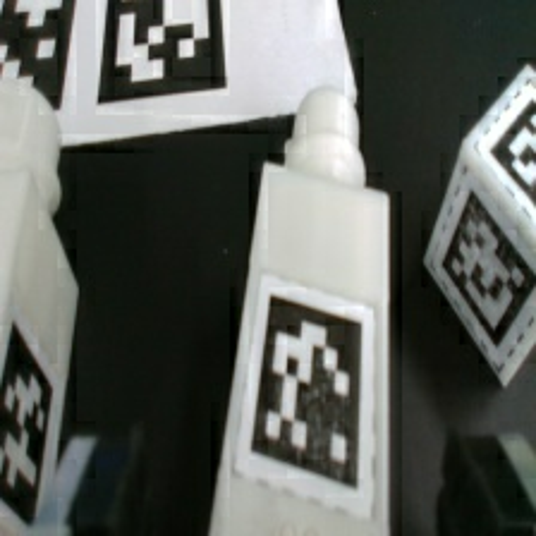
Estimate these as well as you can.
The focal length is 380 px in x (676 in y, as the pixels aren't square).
Operator: Tell me how far into the scene the square tag seen at <307, 429> sits, measured from the camera.
Robot: about 0.071m
Operator: how wide the square tag seen at <307, 429> is?
Robot: about 0.025m
